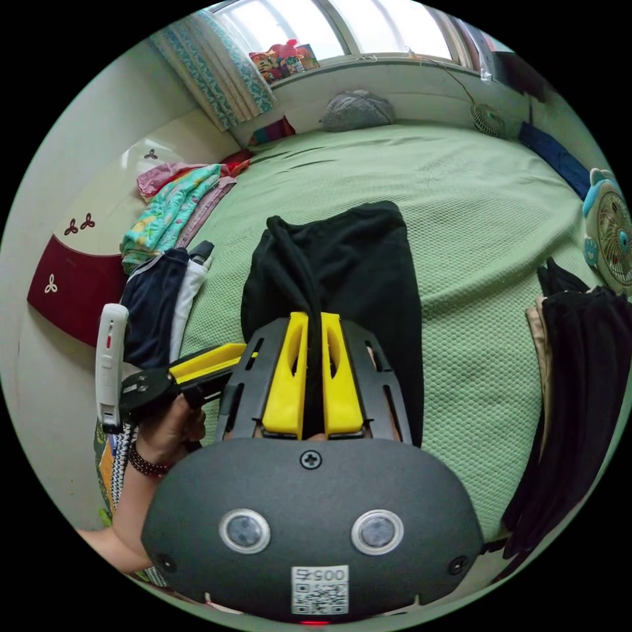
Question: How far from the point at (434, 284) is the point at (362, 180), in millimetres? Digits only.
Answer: 332

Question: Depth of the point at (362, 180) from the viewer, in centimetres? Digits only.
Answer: 36.1

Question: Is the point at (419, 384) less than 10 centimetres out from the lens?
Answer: No

